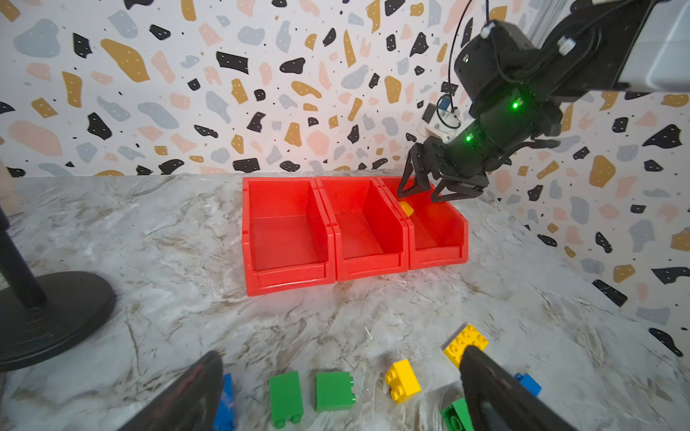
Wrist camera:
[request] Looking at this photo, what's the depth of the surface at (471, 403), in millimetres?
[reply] 85mm
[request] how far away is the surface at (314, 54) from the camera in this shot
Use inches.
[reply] 18.5in
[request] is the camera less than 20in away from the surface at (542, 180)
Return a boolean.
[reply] false
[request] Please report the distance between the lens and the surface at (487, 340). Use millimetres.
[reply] 352mm
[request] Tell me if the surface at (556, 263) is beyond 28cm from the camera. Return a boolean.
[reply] true
